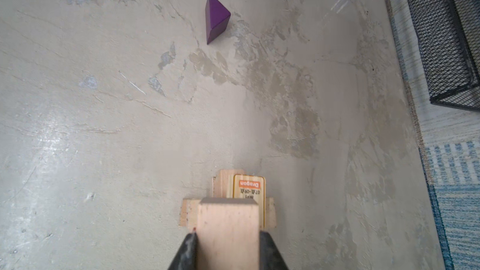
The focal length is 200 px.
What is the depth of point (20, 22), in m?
0.218
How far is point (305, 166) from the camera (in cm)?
28.0
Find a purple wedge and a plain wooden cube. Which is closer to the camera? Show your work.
Purple wedge: pixel (216, 18), depth ≈ 26.1 cm
Plain wooden cube: pixel (228, 236), depth ≈ 9.0 cm
Depths: 9.0 < 26.1
Closer to the camera: plain wooden cube
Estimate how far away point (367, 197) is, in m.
0.299
